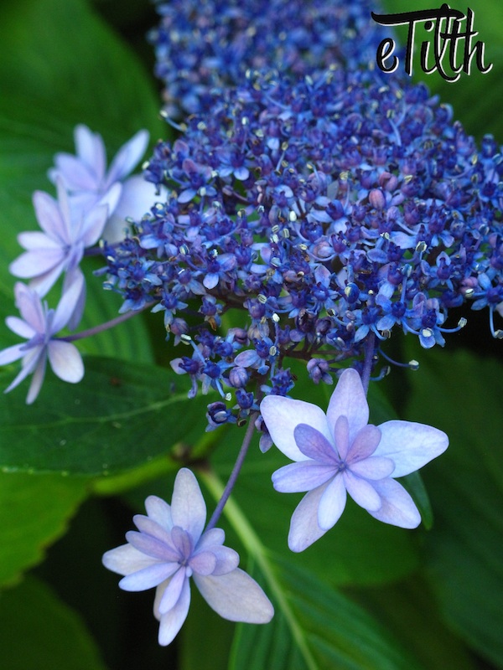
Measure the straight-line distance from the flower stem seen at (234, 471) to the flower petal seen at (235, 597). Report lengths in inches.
Roughly 1.2 inches
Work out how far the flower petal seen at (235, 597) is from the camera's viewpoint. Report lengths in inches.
Roughly 11.1 inches
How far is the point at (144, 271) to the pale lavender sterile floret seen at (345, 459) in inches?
Roughly 2.8 inches
